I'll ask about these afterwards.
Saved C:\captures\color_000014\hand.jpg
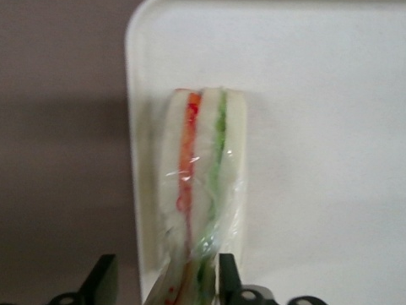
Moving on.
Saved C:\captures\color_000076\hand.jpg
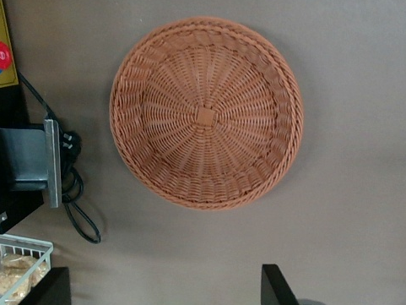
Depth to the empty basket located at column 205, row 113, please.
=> 525 mm
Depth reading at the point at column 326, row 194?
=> 553 mm
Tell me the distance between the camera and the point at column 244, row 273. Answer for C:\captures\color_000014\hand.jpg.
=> 261 mm
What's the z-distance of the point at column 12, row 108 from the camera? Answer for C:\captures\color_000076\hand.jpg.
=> 558 mm
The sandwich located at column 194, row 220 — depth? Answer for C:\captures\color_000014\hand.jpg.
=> 161 mm
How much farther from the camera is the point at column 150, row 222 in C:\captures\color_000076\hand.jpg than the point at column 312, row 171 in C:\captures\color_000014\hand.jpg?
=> 390 mm
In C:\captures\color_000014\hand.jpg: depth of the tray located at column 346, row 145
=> 234 mm
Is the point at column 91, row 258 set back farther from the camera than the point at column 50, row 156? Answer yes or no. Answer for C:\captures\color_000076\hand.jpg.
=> yes
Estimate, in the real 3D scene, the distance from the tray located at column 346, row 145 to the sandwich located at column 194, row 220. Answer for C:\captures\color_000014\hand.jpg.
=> 136 mm
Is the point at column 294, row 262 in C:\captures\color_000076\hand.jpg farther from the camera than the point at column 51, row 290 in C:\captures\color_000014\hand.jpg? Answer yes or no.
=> yes
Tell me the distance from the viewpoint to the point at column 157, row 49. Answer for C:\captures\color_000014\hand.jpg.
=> 221 mm
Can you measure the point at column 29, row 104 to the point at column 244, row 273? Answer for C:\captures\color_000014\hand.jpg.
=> 205 mm
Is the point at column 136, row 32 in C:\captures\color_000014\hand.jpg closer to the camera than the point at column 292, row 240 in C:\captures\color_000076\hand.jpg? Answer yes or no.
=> yes
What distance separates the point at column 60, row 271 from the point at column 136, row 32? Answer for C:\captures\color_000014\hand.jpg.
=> 196 mm
